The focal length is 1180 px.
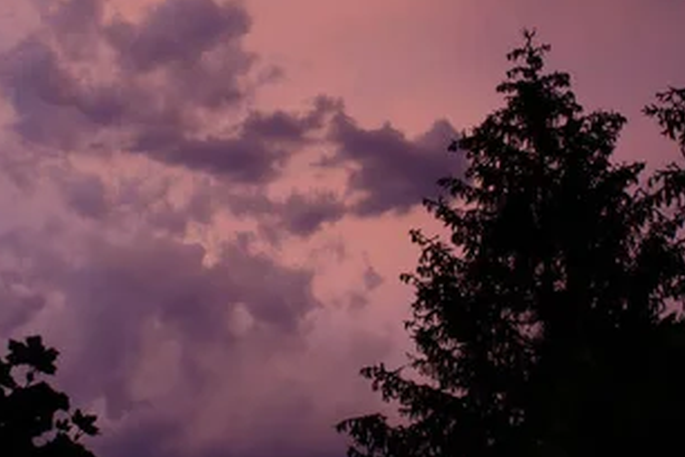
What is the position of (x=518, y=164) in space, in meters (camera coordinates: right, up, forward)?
(3.30, 1.20, 22.15)

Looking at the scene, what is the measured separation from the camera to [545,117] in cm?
2239

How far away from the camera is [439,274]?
21878 millimetres

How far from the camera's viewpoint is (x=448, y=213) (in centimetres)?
2248

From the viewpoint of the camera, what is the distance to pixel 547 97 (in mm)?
22539

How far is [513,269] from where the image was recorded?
21.5 meters

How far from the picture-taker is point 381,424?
72.0 ft

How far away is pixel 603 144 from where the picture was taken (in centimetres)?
2219

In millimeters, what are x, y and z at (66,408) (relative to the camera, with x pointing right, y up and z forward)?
(-810, -528, 3443)

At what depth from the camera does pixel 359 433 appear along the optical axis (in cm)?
2192

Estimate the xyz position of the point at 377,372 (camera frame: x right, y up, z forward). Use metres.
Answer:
(0.65, -2.70, 22.13)

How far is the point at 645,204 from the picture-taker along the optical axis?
2099 centimetres
